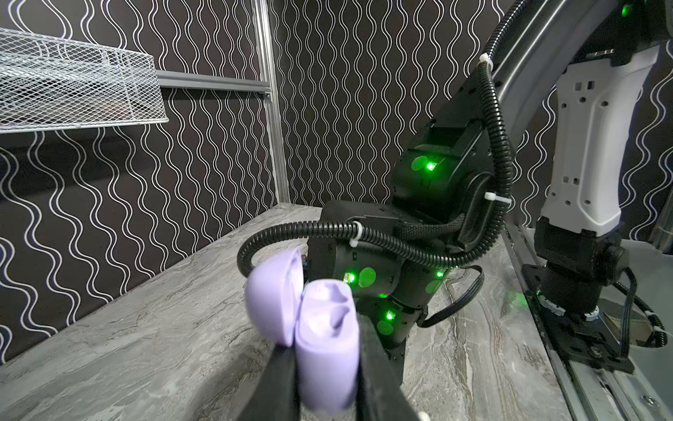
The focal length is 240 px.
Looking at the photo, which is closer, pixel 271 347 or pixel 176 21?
pixel 271 347

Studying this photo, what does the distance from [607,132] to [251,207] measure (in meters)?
0.820

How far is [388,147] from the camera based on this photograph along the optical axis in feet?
2.345

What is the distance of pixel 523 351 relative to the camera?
0.318 meters

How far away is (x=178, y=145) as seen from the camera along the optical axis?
0.597 meters

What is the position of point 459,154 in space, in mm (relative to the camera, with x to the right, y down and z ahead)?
(92, -28, 168)

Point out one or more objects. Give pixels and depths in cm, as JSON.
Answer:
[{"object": "purple charging case", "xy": [328, 367], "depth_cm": 6.6}]

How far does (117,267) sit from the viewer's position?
497mm

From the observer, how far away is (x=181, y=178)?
60.9 cm

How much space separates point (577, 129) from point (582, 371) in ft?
0.904

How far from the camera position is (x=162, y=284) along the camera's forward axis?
0.494 metres

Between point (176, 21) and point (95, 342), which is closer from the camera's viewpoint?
point (95, 342)

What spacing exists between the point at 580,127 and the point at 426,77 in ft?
1.339

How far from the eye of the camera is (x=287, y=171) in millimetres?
934

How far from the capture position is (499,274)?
460mm

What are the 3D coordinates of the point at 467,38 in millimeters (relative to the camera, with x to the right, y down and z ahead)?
(322, -347, 552)

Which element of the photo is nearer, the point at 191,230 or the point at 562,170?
the point at 562,170

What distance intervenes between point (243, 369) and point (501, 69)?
0.416 m
